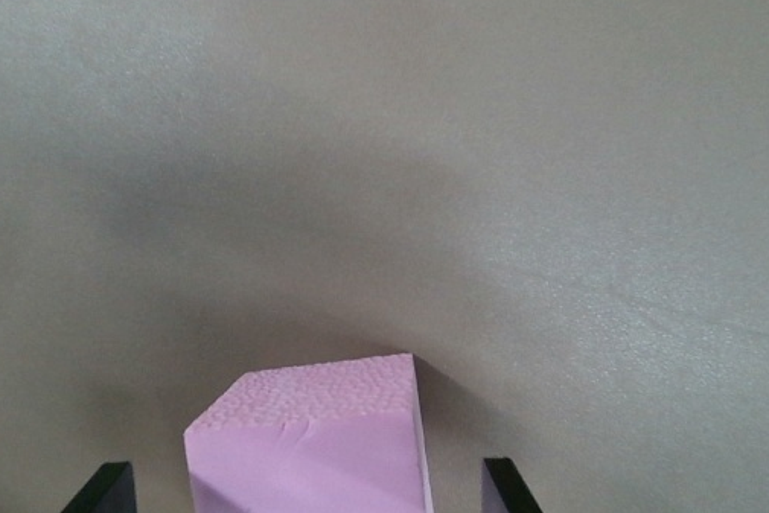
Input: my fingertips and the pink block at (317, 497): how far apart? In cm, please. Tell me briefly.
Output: Around 2.3 cm to the pink block at (317, 497).
